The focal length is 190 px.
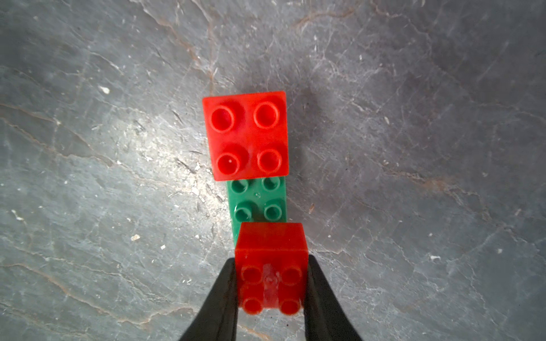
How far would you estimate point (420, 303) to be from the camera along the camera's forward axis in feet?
0.499

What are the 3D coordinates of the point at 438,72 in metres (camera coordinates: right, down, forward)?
(0.095, -0.048, 0.107)

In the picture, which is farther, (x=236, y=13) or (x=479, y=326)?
(x=479, y=326)

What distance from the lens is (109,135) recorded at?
0.113m

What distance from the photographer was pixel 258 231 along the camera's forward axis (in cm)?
9.3

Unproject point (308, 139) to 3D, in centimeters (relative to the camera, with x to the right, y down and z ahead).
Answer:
(2.4, -1.5, 11.5)

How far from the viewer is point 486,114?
11.3 cm

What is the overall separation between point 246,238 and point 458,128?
0.138 meters

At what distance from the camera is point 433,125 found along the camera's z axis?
11.4cm

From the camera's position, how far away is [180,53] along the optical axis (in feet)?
0.334

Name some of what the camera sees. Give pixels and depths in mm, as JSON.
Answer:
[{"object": "red brick", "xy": [270, 241], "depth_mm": 87}, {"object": "dark-green brick", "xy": [257, 201], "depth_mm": 100}]

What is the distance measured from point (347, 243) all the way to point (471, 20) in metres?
0.137

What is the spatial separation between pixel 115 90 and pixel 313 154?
0.118 m

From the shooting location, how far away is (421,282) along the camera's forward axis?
14.6 cm

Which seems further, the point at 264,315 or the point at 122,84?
the point at 264,315

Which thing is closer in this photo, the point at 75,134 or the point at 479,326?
the point at 75,134

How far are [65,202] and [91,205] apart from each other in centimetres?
1.6

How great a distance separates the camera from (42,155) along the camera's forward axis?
0.115m
